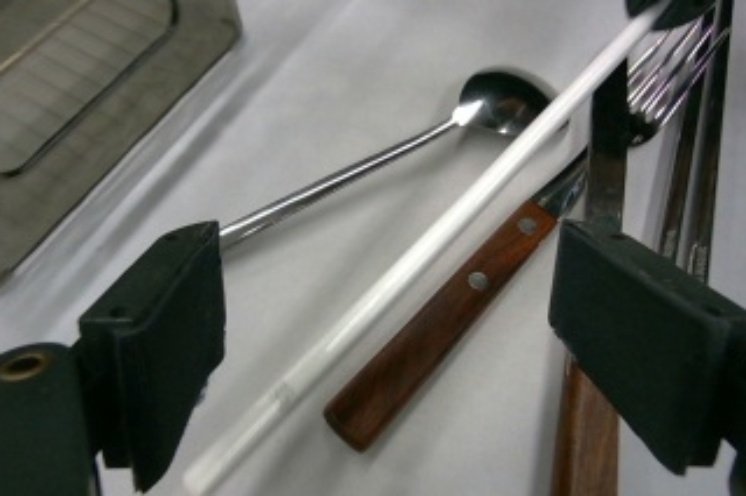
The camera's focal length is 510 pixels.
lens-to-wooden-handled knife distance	15.3 cm
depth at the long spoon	18.6 cm
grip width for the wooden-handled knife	1.4 cm
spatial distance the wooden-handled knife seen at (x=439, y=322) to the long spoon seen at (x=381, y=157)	6.5 cm
